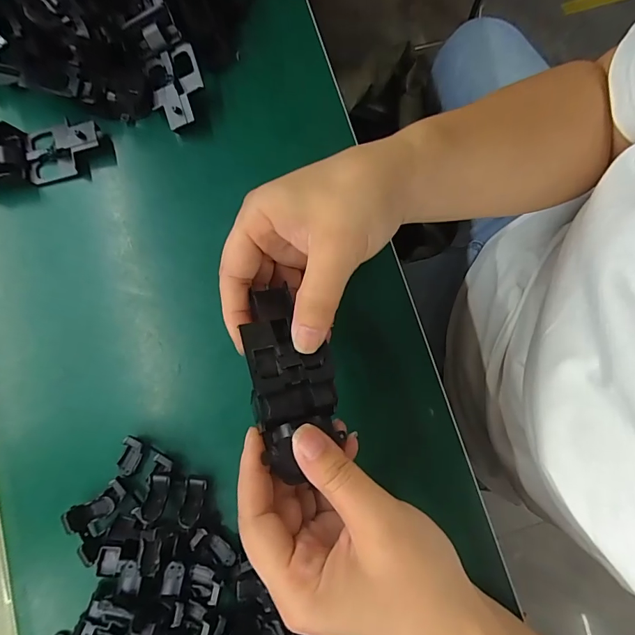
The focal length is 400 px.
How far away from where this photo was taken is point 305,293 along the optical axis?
0.631 feet

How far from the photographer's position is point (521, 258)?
35.7 centimetres

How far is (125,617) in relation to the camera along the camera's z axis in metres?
0.228

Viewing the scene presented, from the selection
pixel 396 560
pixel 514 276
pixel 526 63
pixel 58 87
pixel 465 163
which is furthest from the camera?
pixel 526 63

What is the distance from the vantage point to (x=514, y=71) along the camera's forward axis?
0.560m

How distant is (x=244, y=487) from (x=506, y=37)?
2.244 ft

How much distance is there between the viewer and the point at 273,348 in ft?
0.685

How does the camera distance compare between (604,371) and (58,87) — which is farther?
(58,87)

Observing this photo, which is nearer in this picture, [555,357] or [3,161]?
[555,357]

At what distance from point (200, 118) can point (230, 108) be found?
0.027 m

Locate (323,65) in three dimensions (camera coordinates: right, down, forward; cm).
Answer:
(0.5, -19.6, 31.7)

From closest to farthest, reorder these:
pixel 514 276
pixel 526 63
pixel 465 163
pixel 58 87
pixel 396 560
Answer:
pixel 396 560 → pixel 465 163 → pixel 58 87 → pixel 514 276 → pixel 526 63

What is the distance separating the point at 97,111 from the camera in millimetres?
308

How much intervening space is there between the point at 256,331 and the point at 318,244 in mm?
56

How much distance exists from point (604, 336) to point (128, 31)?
367 mm

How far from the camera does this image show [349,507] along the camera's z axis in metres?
0.174

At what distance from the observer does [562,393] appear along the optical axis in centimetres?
22.9

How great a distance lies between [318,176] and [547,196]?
18.6 cm

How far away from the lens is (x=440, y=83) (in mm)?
610

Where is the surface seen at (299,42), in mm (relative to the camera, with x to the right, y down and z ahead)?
(-14, -219, 324)

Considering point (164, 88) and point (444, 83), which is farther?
point (444, 83)

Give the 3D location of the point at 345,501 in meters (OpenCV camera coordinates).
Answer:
(0.012, 0.080, 0.174)

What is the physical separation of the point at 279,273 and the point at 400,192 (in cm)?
8.4
